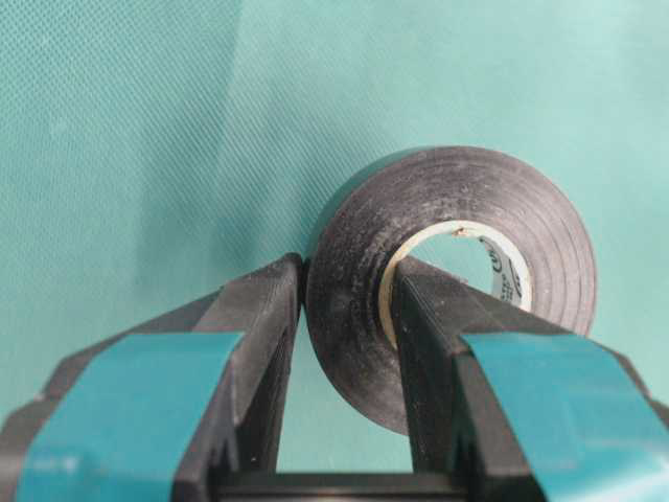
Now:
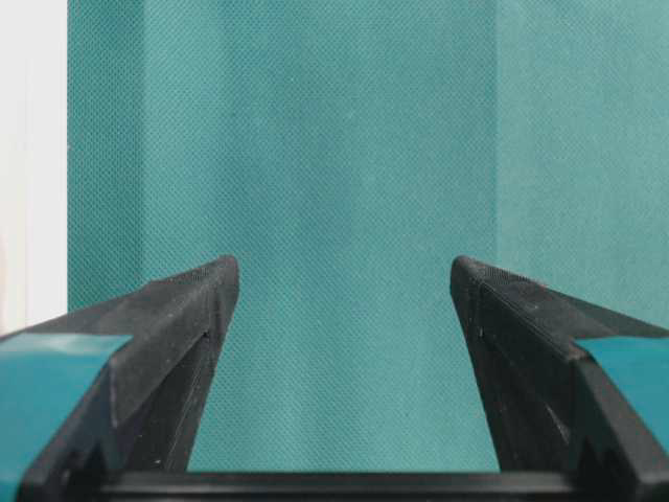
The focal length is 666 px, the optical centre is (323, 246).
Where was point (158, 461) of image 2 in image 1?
on the gripper
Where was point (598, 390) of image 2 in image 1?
on the gripper
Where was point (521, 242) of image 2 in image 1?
[232, 234]
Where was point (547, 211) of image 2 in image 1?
[267, 204]
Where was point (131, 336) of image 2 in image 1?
on the gripper
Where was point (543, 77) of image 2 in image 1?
[287, 49]
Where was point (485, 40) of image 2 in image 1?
out of view
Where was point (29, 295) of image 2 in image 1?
out of view
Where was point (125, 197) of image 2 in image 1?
out of view
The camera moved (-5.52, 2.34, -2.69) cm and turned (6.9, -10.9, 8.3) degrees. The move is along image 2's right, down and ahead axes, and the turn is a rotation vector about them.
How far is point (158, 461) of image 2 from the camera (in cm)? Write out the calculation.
Match in image 1: it moves with the camera, so can't triangulate
Depth by eye ≈ 12.5 cm
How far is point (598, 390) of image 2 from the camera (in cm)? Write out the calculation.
Match in image 1: it moves with the camera, so can't triangulate
Depth by eye ≈ 8.6 cm
